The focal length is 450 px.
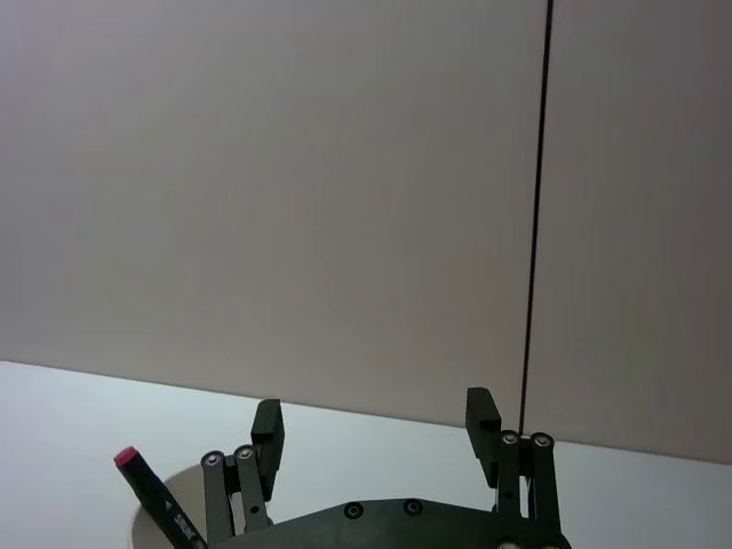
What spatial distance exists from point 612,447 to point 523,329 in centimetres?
21.7

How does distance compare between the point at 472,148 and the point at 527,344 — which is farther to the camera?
the point at 527,344

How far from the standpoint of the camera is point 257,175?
570mm

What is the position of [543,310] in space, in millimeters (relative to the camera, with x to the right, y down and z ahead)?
(215, 44, 550)

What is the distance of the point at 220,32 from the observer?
1.681 feet

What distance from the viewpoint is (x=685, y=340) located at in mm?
523

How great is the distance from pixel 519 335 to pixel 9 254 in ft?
2.640

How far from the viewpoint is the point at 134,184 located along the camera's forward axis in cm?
62.1

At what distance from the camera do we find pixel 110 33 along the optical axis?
1.793 feet

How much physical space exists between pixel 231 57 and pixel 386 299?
1.138ft

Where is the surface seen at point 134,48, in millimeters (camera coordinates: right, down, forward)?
(-287, -278, 546)

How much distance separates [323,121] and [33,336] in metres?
0.679

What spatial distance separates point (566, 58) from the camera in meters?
0.441

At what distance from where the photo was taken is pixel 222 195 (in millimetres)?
593

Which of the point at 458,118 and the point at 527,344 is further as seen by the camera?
the point at 527,344

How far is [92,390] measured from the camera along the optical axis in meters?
0.711

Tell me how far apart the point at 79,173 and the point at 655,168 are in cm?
73.2

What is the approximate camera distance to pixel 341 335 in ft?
2.092

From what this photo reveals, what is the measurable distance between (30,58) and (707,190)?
32.52 inches

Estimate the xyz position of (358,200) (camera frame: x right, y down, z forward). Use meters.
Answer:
(-0.012, -0.090, 0.550)
